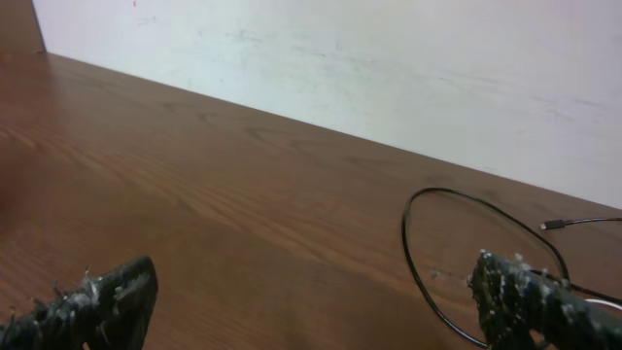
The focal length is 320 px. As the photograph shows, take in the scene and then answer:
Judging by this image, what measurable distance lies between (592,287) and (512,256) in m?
0.08

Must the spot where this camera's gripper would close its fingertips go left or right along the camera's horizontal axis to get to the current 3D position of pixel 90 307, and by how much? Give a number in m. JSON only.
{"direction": "left", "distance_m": 0.047}

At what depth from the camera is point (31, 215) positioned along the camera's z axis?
1.107 feet

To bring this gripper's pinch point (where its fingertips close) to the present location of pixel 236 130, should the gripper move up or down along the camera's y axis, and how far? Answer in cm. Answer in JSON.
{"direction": "up", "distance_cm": 11.3}

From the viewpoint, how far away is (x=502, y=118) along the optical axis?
1.670 ft

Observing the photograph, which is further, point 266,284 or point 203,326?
point 266,284

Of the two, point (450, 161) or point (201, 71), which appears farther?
point (201, 71)

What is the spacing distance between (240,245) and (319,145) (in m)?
0.28

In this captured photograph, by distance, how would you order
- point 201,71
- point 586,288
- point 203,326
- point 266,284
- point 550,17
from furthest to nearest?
1. point 201,71
2. point 550,17
3. point 586,288
4. point 266,284
5. point 203,326

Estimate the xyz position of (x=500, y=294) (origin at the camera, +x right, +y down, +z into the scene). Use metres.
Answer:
(0.050, 0.031, 0.082)

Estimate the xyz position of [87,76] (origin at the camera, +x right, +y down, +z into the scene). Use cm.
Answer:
(-51.9, -23.0, 73.6)

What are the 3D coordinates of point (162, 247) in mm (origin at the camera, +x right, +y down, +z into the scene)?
(-149, 76, 322)

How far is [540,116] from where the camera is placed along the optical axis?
48.8cm

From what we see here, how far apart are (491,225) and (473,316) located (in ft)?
0.56

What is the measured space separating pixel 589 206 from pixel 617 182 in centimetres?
5.3

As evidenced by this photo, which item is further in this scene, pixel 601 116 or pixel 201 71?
pixel 201 71

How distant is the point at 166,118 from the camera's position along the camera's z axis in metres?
0.59

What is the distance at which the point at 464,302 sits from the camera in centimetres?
31.1

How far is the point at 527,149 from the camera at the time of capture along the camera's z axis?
1.693 ft

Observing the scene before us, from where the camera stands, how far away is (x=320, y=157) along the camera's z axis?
0.53 meters

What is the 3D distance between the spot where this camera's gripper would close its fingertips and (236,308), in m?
0.21

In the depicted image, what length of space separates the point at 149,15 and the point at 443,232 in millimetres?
719

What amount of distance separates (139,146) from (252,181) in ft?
0.65

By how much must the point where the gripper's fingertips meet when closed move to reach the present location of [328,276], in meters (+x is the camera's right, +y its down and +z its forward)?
(0.020, 0.068, 0.222)

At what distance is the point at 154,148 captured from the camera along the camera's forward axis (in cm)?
48.8

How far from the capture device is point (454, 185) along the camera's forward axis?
0.51 meters

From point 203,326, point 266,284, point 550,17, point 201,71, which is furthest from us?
point 201,71
